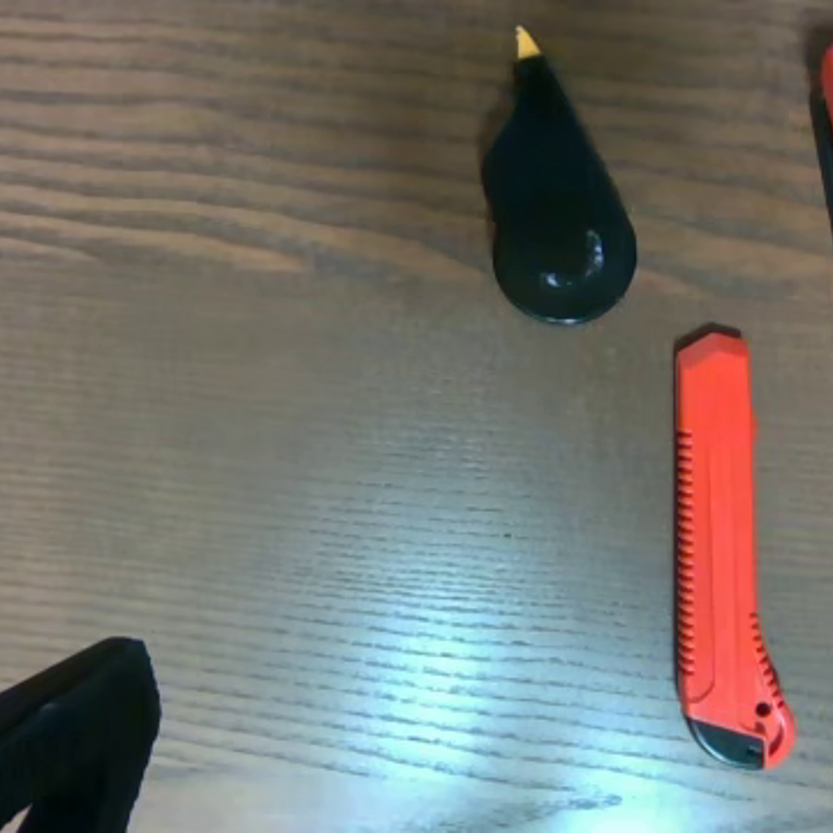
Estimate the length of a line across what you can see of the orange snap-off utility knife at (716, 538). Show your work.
True size ≈ 14.6 cm
Edges: (692, 343), (745, 767)
Apparent size = √((745 − 692)² + (767 − 343)²) = 427 px
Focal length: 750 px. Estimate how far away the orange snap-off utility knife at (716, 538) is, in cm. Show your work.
Depth = focal length × true size / apparent size = 750 × 14.6 / 427 = 25.6 cm
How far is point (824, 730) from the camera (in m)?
0.269
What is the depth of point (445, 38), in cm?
25.5
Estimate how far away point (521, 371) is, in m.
0.262
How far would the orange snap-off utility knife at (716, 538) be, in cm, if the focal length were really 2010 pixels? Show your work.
Depth = focal length × true size / apparent size = 2010 × 14.6 / 427 = 68.7 cm
